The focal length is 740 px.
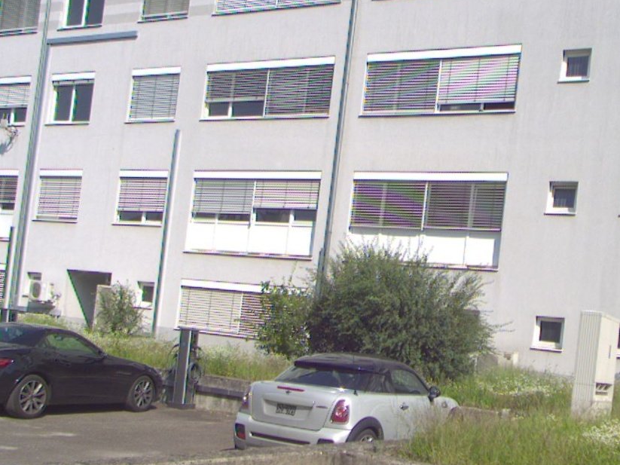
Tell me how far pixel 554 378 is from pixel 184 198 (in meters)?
12.3

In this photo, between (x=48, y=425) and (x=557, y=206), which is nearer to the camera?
(x=48, y=425)

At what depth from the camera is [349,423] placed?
25.7 feet

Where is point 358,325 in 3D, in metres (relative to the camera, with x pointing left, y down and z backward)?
(-0.88, 1.62, -13.38)

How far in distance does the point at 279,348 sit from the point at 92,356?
6.01 m

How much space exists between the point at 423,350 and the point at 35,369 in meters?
6.35

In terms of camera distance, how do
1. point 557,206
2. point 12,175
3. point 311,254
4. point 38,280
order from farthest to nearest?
1. point 12,175
2. point 38,280
3. point 311,254
4. point 557,206

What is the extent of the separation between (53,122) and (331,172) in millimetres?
10610

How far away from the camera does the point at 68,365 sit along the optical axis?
37.4 ft

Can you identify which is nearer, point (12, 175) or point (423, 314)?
point (423, 314)

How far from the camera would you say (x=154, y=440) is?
32.1 feet

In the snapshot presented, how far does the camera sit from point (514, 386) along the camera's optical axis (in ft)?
45.8

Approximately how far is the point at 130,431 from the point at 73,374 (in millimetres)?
1720

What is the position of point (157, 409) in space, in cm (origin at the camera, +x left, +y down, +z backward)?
(271, 306, -1341)

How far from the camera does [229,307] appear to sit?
69.7 feet

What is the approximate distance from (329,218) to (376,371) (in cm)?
1161

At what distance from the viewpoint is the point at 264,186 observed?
2141 centimetres

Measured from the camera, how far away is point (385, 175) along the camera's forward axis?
64.0 feet

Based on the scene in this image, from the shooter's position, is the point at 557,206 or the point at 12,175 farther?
the point at 12,175

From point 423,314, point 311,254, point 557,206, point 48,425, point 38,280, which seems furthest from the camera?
point 38,280

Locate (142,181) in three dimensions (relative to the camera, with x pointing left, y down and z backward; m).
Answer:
(5.02, -1.42, -23.65)

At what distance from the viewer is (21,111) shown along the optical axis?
32269 millimetres

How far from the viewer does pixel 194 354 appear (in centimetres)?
1434
